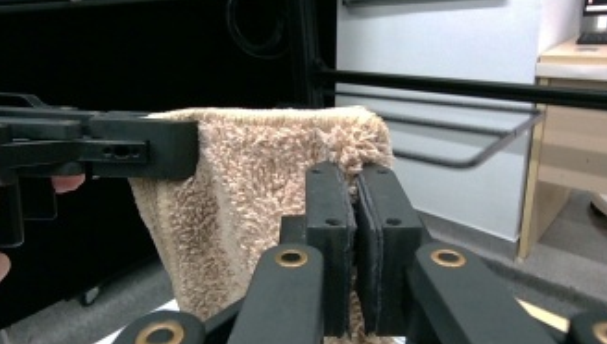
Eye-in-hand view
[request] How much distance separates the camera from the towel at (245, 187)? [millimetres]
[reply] Roughly 152 millimetres from the viewpoint.
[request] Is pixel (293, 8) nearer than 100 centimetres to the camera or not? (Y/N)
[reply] N
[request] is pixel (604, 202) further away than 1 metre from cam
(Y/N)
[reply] Y
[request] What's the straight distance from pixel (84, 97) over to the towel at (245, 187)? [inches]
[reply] It comes to 45.6 inches.
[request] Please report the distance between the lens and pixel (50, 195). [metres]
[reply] The camera is 0.182 metres from pixel (50, 195).
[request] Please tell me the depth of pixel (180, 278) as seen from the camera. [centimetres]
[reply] Around 18.4 centimetres.
